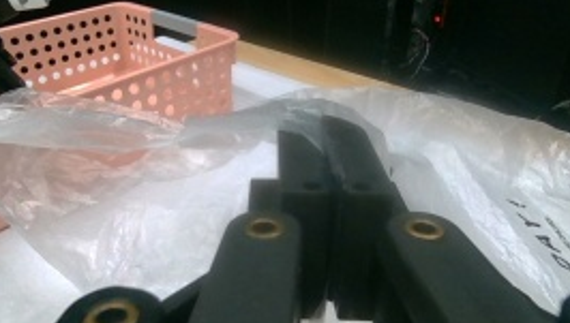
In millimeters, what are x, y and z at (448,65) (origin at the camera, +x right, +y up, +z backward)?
(688, 406, -1947)

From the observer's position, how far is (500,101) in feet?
5.858

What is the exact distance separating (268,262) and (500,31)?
6.249ft

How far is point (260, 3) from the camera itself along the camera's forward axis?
1.515 m

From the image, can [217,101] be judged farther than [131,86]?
Yes

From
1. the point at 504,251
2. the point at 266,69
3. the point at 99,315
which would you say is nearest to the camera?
the point at 99,315

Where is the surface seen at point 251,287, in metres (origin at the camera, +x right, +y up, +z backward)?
(-0.004, -0.016, -0.060)

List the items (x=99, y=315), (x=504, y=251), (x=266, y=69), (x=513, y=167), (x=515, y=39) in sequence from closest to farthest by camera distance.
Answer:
(x=99, y=315) < (x=504, y=251) < (x=513, y=167) < (x=266, y=69) < (x=515, y=39)

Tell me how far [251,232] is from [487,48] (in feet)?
6.342

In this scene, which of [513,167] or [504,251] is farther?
[513,167]

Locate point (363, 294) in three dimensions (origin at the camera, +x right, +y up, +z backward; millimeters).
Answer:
(14, -24, -85)

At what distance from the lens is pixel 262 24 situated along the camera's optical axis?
5.095 ft

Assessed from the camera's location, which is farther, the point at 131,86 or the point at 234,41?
the point at 234,41

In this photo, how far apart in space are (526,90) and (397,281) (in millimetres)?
1874

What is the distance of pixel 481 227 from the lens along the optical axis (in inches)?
11.49

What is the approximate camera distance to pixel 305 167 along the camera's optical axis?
0.093m

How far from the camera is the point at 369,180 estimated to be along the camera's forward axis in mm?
85

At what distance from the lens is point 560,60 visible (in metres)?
1.567

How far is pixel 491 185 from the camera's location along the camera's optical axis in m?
0.321

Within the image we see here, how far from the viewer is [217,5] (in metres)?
1.438

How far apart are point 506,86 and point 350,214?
1900 mm

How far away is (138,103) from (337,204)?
321 mm

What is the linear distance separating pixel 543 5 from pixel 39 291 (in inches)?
68.86
